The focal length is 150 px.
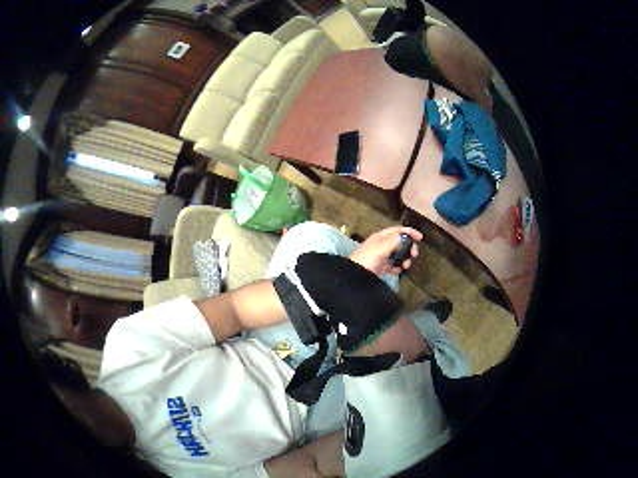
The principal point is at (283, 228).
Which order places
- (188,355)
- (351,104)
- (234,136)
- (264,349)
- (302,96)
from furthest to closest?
(234,136) > (302,96) > (351,104) > (264,349) > (188,355)

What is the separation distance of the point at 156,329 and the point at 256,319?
186mm

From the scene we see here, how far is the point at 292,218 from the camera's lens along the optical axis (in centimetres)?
74.8

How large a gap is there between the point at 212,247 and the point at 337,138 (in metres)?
0.650

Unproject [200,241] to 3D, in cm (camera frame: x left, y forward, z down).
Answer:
(43.2, 74.7, 7.0)

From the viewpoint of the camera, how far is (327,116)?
1.500 feet

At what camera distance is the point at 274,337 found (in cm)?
31.1

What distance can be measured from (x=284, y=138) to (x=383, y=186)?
45.2 cm

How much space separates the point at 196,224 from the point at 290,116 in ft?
2.237

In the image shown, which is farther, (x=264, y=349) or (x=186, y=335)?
(x=264, y=349)

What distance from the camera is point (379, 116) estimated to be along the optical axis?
0.334m

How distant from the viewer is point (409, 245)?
9.28 inches

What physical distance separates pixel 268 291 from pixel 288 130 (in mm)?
616

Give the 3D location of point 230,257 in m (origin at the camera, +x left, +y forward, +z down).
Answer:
(0.227, 0.639, 0.126)

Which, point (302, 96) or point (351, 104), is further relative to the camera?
point (302, 96)

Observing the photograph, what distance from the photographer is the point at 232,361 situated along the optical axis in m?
0.229

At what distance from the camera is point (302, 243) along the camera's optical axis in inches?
12.11

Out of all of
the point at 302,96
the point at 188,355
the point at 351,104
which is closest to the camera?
the point at 188,355

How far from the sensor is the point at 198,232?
2.403ft

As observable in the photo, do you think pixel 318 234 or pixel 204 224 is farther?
pixel 204 224

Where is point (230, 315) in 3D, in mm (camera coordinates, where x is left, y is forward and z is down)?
(105, 271, 173)

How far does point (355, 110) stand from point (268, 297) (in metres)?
0.585

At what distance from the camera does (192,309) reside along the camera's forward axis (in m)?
0.235
